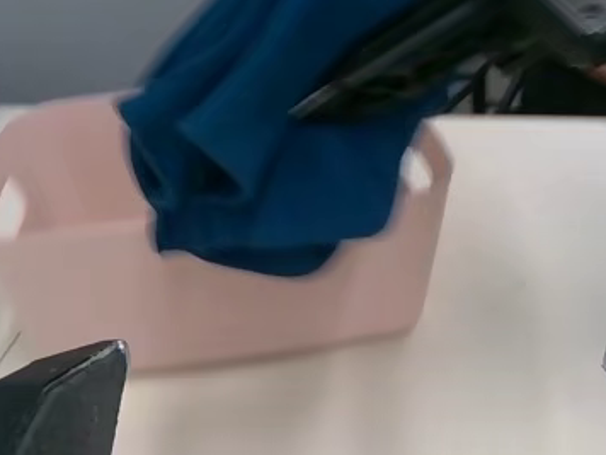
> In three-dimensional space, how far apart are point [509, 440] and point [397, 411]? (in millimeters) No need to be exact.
54
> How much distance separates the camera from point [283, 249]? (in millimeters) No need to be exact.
247
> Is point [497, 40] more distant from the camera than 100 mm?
yes
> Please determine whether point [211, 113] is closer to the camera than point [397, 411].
yes
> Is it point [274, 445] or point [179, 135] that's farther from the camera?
point [274, 445]
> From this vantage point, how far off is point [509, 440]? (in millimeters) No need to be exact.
303
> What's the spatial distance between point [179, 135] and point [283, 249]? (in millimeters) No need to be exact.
62
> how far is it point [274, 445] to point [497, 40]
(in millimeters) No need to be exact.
201
